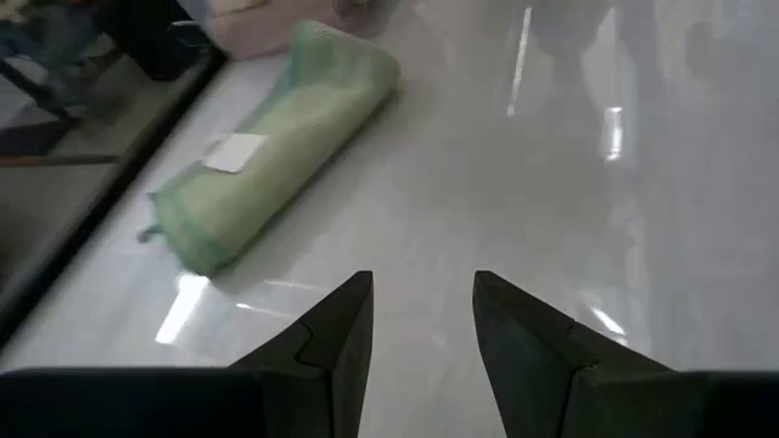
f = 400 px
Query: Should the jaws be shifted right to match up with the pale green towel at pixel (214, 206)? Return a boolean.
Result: false
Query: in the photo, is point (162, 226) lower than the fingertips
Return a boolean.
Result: false
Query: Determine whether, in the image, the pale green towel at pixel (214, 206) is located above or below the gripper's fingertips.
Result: above
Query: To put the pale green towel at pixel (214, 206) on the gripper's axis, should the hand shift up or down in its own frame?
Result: down
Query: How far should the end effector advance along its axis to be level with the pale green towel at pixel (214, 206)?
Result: approximately 0.143 m
